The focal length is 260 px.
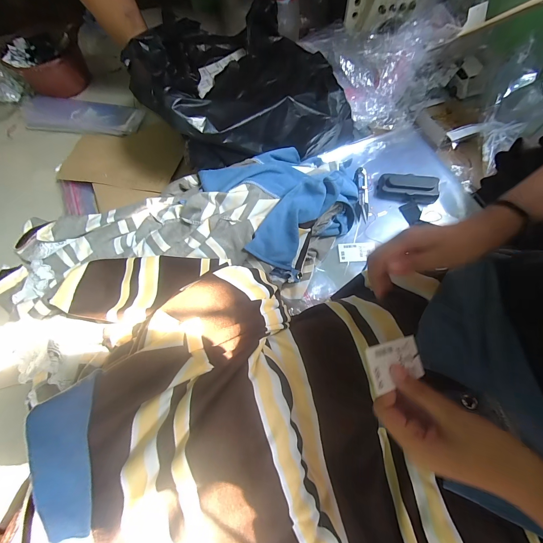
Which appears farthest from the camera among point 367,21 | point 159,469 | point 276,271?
point 367,21

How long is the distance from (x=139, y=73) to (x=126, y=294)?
1.120 feet

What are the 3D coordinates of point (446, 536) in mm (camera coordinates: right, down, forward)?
(155, 236, 235)

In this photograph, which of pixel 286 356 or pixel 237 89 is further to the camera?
pixel 237 89

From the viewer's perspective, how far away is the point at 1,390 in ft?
1.40

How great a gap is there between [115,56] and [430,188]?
84.6 centimetres

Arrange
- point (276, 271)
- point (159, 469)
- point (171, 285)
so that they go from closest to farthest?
point (159, 469) → point (171, 285) → point (276, 271)

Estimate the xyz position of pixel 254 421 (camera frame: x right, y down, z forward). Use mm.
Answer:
(-15, 128, 227)

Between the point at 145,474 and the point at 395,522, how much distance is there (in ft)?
0.78

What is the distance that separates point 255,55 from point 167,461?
684 mm

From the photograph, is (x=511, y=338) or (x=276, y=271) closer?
(x=511, y=338)

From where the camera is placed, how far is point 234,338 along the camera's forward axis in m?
0.24

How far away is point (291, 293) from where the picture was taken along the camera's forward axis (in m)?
0.46

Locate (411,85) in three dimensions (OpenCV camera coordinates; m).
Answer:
(0.305, -0.405, 0.576)

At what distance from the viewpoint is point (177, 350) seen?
23.5cm

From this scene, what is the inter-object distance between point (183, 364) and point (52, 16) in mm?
1056

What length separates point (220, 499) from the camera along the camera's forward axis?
20.7 centimetres

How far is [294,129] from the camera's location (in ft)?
1.55

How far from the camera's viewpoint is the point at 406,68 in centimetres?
54.2

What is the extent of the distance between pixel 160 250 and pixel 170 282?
57mm

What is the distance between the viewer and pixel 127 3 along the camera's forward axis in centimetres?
48.4

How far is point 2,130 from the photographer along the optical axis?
665 millimetres
